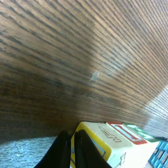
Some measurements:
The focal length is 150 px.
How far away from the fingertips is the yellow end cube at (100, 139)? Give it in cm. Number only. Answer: 1.7
